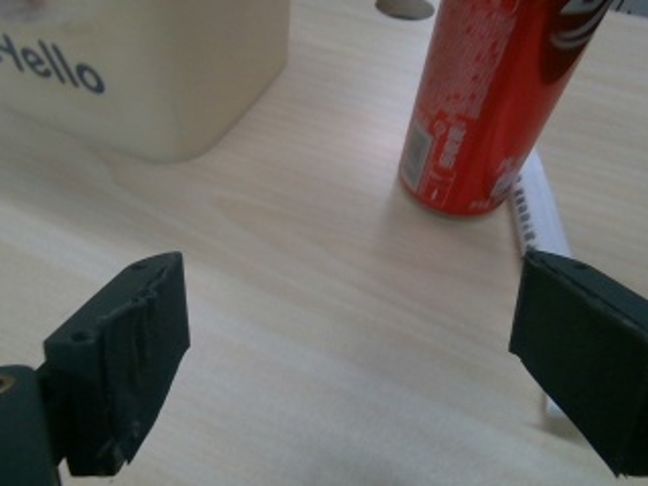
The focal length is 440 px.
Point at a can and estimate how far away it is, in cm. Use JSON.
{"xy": [507, 45], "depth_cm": 15.1}
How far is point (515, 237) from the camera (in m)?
0.22
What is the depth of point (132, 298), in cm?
7.5
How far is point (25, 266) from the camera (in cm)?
19.4
